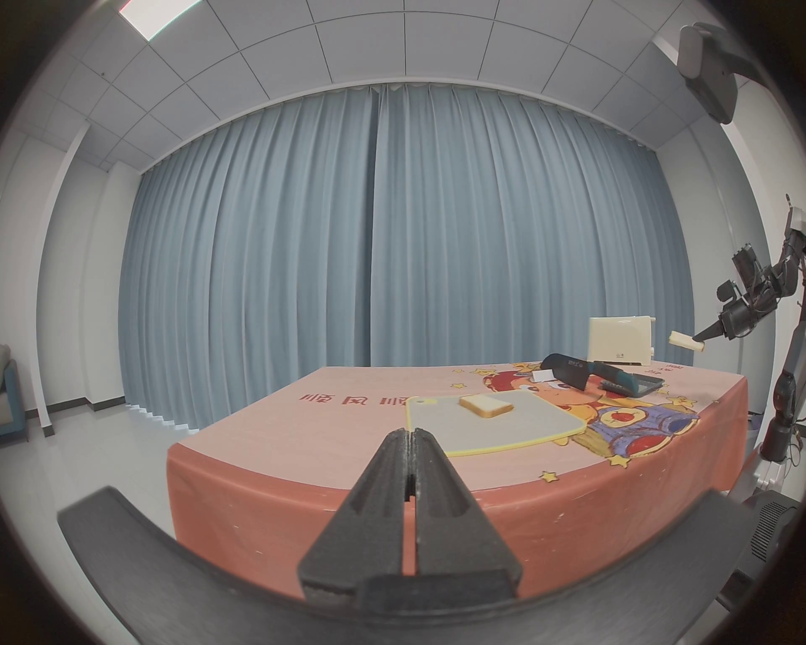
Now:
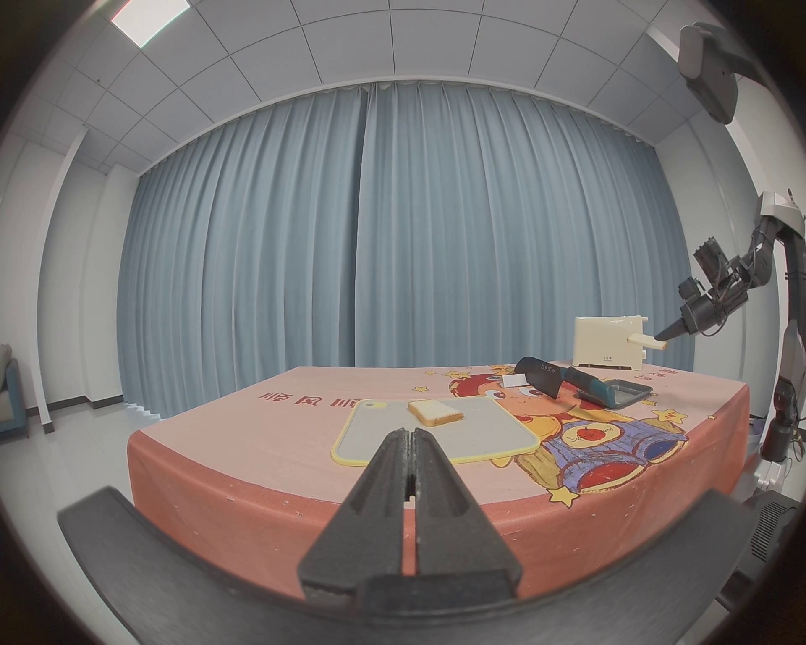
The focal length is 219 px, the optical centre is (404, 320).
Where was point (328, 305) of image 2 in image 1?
[343, 305]
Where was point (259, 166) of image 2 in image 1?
[269, 165]
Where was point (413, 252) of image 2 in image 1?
[428, 253]
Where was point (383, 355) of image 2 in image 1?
[398, 354]
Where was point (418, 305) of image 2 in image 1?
[433, 305]
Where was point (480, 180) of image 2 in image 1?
[491, 183]
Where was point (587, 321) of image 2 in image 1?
[601, 320]
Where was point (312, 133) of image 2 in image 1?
[323, 133]
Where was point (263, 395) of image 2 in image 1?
[304, 397]
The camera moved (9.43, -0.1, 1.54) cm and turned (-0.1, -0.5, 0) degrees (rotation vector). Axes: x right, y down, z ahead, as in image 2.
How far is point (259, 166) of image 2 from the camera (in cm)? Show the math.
Match in image 1: (269, 165)
Lens distortion: too large to triangulate
Estimated depth ≈ 125.5 cm
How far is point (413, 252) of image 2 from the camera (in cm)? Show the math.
Match in image 1: (428, 253)
Lens distortion: small
With the camera's turn undone = (428, 253) rotated by (0.1, 0.5, 0) degrees = (430, 253)
Parallax in x = 430 − 413 = 17 px
Pixels from centre = 430 − 404 = 26 px
Depth = (focal length × move right − pixels from centre × move ahead) / parallax = (219 × 9.43 − 26 × 1.54) / 17 = (2065.17 − 40.04) / 17 = 2025.13 / 17 = 119.1 cm
